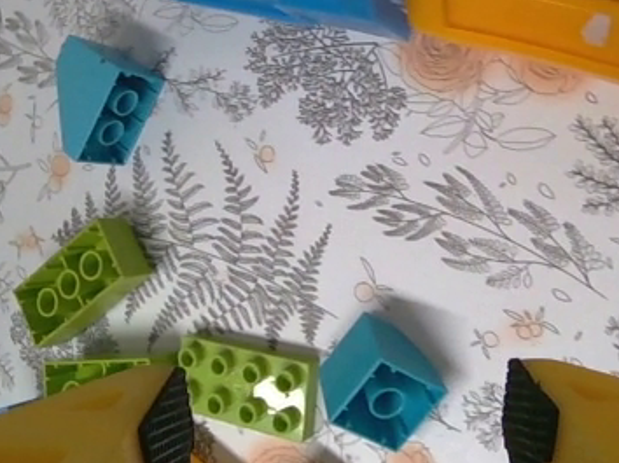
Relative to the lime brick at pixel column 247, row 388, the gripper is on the right.
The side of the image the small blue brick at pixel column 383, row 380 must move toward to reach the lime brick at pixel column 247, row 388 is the left.
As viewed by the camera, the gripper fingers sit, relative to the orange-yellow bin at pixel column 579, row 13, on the left.
